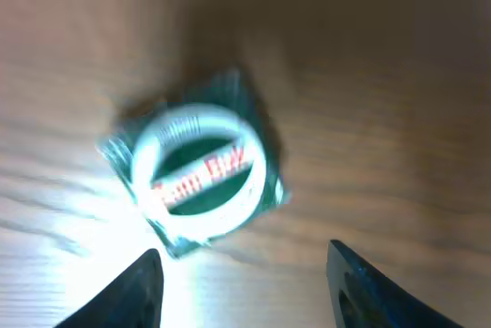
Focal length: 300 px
Prompt: Report the distance the green ointment box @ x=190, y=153 lies ahead of the fingertips along the gripper's heading. No need to be exact. Spell it out.
Response: thirty-four millimetres

Prompt: How far across, left or right, is the green ointment box from the jaws? No need to be exact. Spell it out.
Response: left: eighteen millimetres

Prompt: According to the camera on the gripper, do we move up or down to point at the green ointment box?
Response: up

